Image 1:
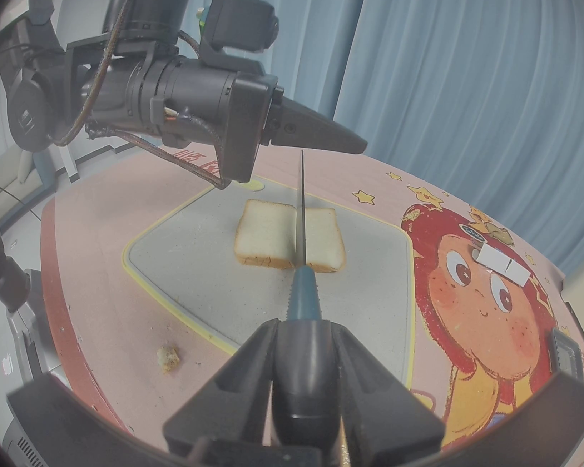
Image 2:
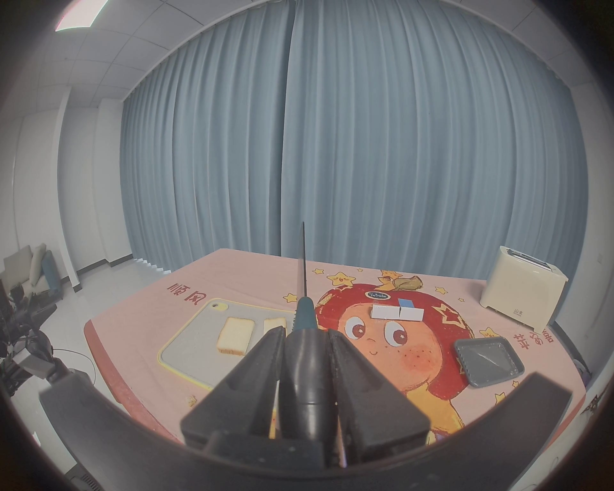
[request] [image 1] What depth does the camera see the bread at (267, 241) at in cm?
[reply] 15.9 cm.
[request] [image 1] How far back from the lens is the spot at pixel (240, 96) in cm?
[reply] Somewhere near 6.5 cm.
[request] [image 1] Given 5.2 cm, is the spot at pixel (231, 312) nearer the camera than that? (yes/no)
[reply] No
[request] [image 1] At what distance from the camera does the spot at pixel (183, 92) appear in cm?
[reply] Around 7.8 cm.
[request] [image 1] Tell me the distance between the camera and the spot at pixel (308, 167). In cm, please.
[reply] 31.6 cm, roughly.
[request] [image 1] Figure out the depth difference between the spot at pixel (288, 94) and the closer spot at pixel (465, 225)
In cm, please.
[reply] Approximately 61.6 cm.
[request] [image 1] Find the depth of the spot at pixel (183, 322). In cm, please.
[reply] The camera is 11.2 cm from the spot at pixel (183, 322).
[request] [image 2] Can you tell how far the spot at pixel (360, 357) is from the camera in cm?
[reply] The camera is 6.1 cm from the spot at pixel (360, 357).
